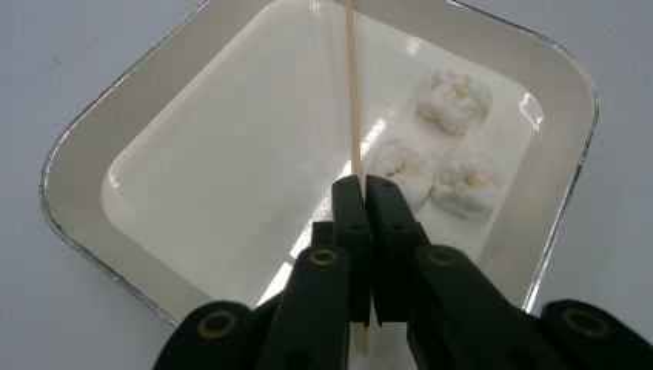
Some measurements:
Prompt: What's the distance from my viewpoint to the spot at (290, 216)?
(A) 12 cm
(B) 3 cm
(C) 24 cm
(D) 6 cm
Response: A

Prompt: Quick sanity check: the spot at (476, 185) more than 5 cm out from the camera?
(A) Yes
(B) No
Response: A

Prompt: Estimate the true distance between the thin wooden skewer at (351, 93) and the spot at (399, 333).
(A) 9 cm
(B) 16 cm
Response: A

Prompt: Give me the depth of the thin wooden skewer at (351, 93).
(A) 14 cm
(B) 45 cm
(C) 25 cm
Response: A

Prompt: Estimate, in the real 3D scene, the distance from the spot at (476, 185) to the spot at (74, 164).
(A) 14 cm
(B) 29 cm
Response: A

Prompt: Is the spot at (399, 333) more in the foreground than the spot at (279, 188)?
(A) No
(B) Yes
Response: B

